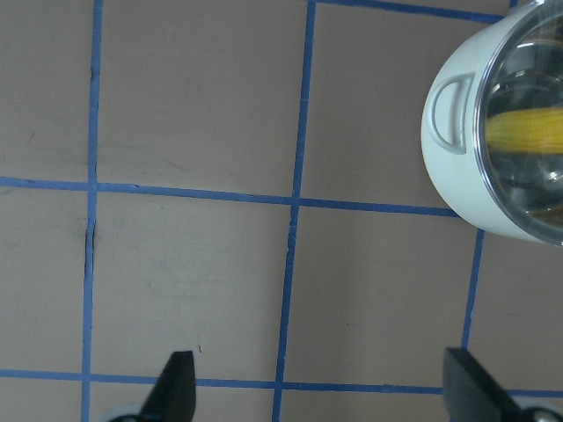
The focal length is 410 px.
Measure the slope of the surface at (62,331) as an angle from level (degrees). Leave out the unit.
0
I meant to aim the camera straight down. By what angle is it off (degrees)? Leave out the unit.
8
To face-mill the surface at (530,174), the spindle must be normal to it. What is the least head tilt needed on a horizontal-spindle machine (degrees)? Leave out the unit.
79
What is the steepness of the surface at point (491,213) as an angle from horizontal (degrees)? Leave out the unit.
85
